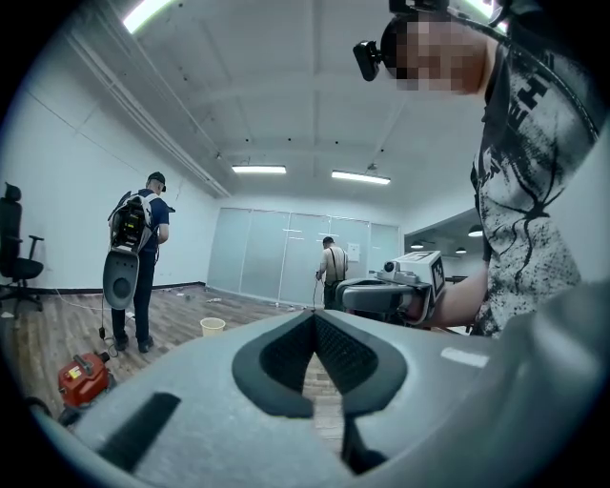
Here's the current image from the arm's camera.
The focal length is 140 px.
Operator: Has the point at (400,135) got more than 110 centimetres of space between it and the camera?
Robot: yep
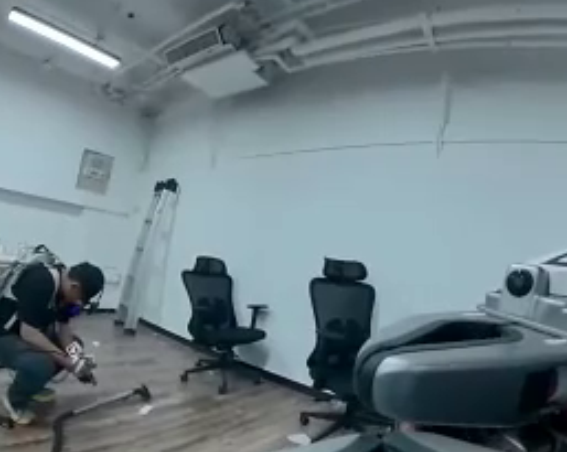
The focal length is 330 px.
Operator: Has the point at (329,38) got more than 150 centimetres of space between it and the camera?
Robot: yep
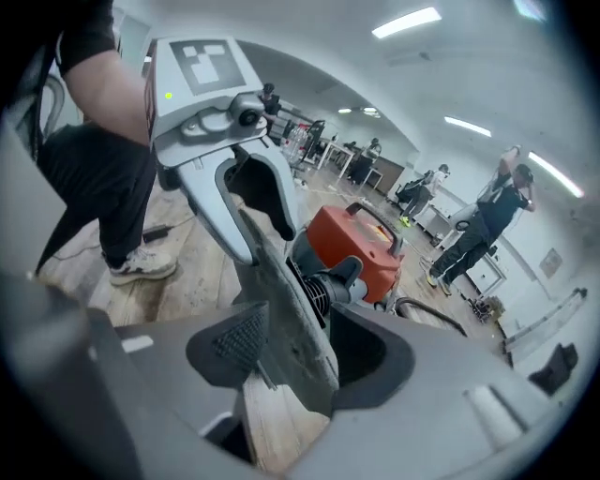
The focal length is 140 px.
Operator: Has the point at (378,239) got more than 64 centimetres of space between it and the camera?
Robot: nope
